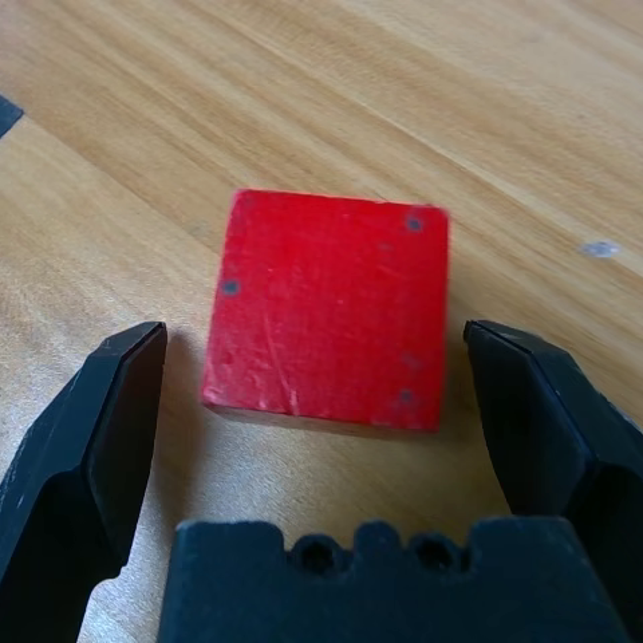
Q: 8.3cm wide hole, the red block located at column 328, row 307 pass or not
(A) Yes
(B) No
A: A
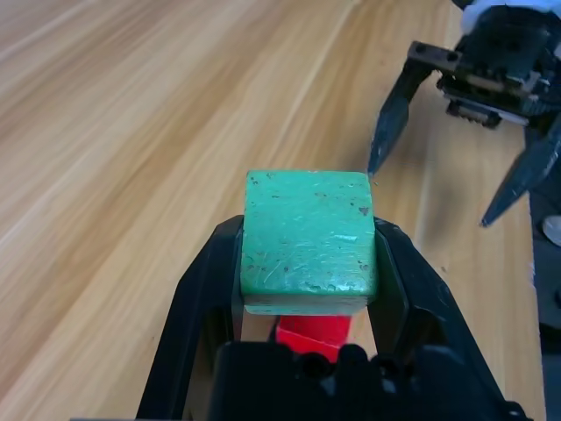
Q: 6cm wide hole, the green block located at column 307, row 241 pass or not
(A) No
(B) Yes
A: B
